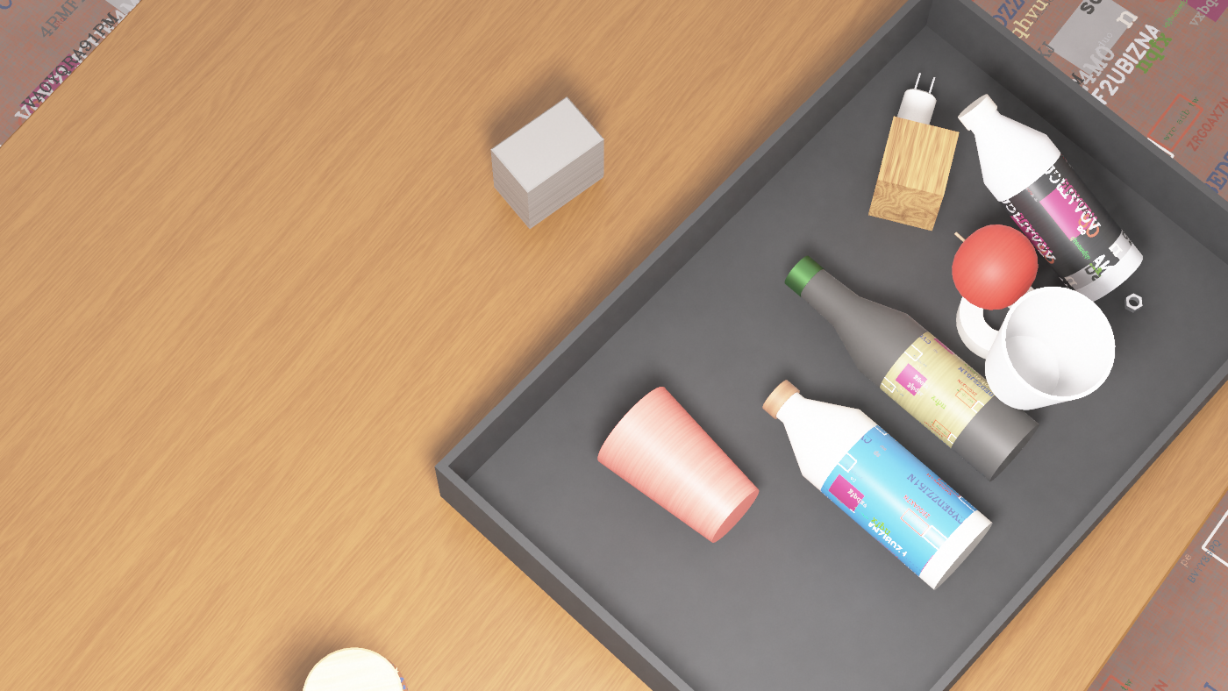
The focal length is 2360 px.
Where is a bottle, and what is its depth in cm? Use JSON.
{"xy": [1050, 203], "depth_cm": 189.1}
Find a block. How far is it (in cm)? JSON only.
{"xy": [913, 173], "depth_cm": 192.2}
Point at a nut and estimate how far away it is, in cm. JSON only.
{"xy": [1130, 306], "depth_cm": 194.9}
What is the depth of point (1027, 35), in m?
2.953
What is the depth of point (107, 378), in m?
1.928
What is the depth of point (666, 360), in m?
1.935
